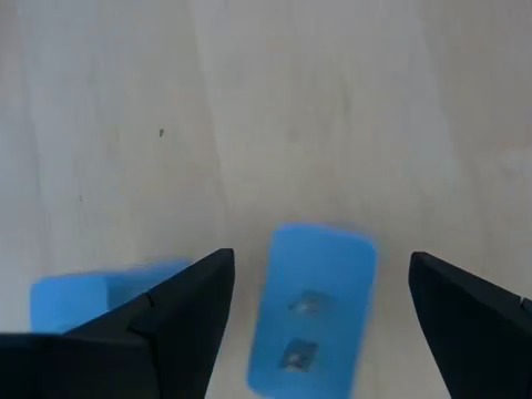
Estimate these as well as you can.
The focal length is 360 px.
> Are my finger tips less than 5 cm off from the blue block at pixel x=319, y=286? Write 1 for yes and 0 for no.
1
